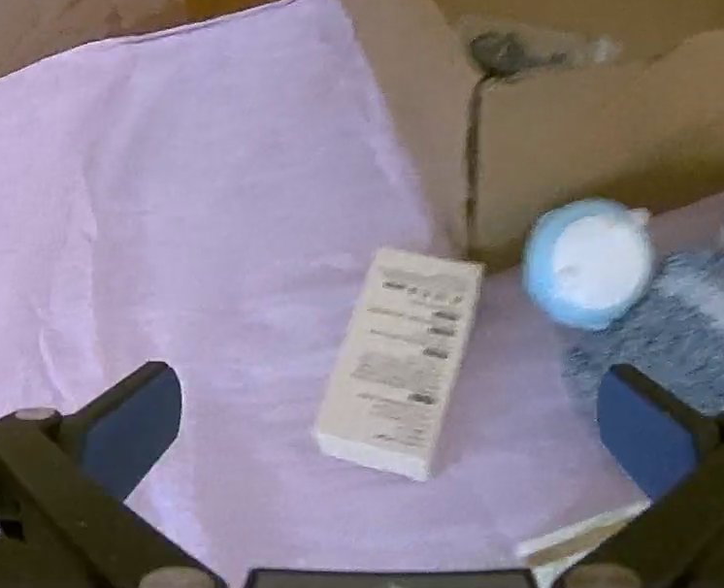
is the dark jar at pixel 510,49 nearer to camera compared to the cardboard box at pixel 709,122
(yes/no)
no
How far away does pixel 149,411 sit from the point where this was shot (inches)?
5.0 inches
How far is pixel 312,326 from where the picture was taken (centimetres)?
28.2 centimetres
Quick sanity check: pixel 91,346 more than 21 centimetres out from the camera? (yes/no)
yes
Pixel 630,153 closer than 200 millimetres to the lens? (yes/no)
no
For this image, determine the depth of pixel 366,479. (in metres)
0.248 metres
